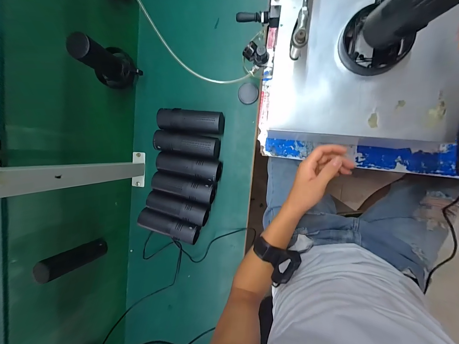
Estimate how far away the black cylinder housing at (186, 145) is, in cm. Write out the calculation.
Edges: (152, 139), (220, 148)
Real size ≈ 17.6 cm
Apparent size = √((220 - 152)² + (148 - 139)²) = 69 px
Focal length ≈ 200 px
Distance from the camera = focal length × real size / apparent size = 200 × 17.6 / 69 = 51.0 cm
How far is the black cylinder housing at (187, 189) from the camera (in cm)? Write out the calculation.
Edges: (151, 179), (215, 195)
Real size ≈ 17.3 cm
Apparent size = √((215 - 151)² + (195 - 179)²) = 66 px
Distance from the camera = focal length × real size / apparent size = 200 × 17.3 / 66 = 52.4 cm
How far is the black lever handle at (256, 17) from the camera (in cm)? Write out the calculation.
Edges: (235, 16), (279, 16)
Real size ≈ 8.9 cm
Apparent size = 279 - 235 = 44 px
Distance from the camera = focal length × real size / apparent size = 200 × 8.9 / 44 = 40.5 cm
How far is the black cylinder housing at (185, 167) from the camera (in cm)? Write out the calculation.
Edges: (156, 159), (221, 172)
Real size ≈ 17.4 cm
Apparent size = √((221 - 156)² + (172 - 159)²) = 66 px
Distance from the camera = focal length × real size / apparent size = 200 × 17.4 / 66 = 52.7 cm
